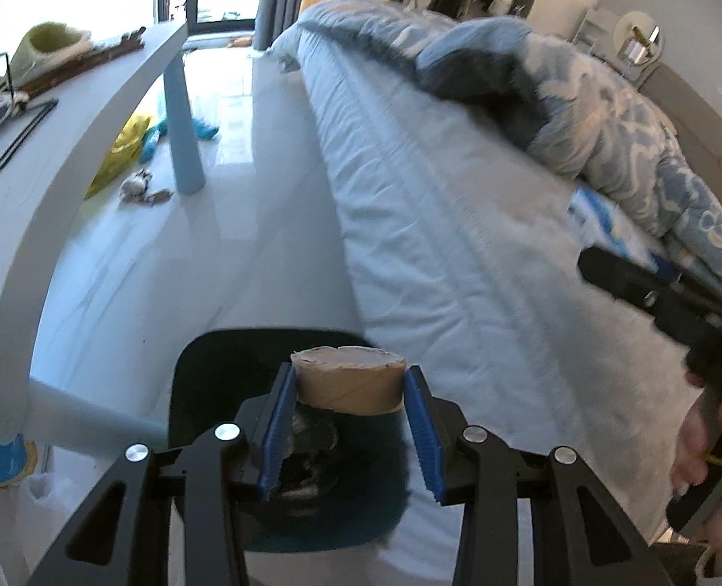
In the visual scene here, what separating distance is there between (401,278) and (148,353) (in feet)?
1.675

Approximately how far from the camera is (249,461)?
0.216 ft

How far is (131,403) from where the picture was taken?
0.453 metres

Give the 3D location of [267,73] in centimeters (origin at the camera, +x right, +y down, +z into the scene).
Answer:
(-42.9, -103.7, 118.8)

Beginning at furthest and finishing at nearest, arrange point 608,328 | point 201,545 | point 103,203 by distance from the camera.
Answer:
point 103,203 > point 608,328 > point 201,545

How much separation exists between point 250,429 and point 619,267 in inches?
5.88

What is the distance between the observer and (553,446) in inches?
6.60

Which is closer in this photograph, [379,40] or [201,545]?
[201,545]

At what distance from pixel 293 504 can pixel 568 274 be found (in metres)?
0.495

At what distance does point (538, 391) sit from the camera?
18.5 centimetres

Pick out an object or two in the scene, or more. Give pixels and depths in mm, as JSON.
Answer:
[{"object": "dark bin", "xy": [229, 364], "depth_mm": 319}, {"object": "cardboard tube", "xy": [348, 382], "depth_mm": 115}, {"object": "bed", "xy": [456, 240], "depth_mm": 259}]

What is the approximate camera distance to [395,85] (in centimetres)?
37.0

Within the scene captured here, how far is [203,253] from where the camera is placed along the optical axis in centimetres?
65.0

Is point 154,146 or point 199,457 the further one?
point 154,146

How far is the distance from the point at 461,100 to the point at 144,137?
3.142 ft

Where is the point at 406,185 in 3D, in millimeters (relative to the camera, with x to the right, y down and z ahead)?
(49, -115, 322)

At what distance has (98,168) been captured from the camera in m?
0.202

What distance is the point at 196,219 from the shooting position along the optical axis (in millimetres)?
691
